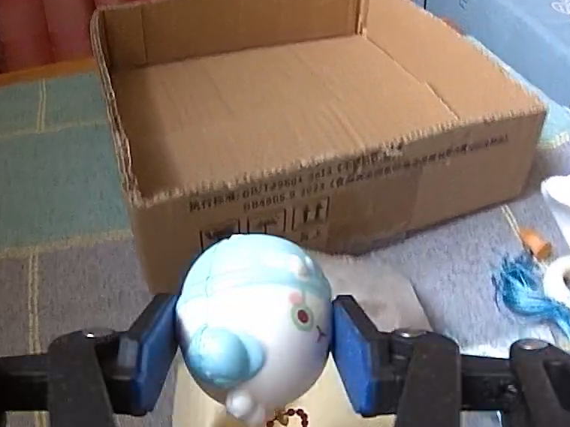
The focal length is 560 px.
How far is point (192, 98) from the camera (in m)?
0.427
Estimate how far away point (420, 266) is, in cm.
31.9
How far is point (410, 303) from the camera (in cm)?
24.7
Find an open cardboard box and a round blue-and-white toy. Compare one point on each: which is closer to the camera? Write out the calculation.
Open cardboard box: at (336, 165), depth ≈ 27.1 cm
Round blue-and-white toy: at (259, 327), depth ≈ 12.4 cm
Compare the depths: 12.4 < 27.1
Answer: round blue-and-white toy
